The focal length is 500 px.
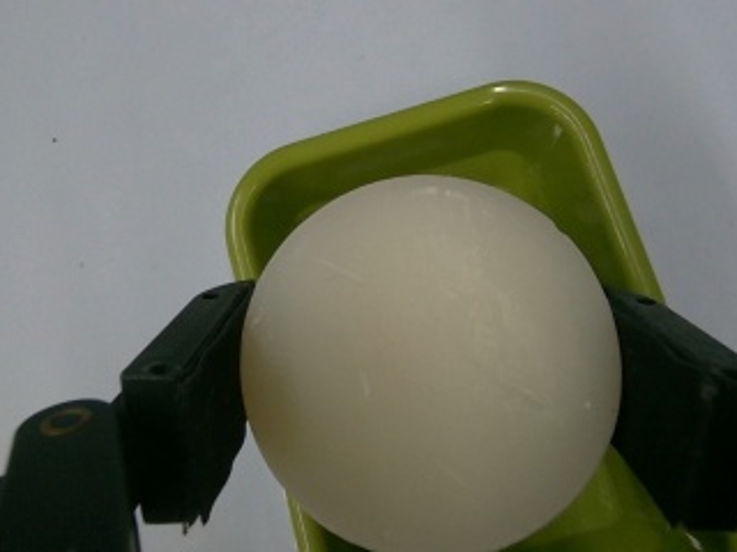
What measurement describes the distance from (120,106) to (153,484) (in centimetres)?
14.5

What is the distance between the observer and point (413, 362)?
7.5cm

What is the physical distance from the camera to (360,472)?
0.08 m

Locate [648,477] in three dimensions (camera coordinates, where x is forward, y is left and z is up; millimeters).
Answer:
(78, -44, -32)

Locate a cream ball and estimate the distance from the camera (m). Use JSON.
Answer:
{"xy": [431, 364], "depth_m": 0.075}

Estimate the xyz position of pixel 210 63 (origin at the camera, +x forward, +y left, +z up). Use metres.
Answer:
(0.170, 0.054, 0.073)

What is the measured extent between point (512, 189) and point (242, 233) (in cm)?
7.5

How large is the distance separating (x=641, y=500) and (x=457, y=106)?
4.06 inches

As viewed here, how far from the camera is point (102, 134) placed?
169 millimetres

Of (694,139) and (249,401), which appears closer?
(249,401)

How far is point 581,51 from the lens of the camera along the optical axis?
0.16m

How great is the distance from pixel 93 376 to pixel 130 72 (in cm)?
10.4

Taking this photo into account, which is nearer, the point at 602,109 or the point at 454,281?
the point at 454,281

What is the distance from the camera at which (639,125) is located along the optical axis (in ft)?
0.50

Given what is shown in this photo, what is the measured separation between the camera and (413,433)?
7.6 cm

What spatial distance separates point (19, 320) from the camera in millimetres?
160

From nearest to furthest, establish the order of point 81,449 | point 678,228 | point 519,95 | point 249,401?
point 81,449 < point 249,401 < point 519,95 < point 678,228

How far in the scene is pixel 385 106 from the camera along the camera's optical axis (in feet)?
0.53

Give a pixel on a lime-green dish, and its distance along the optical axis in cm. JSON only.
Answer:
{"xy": [526, 127], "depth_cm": 12.4}
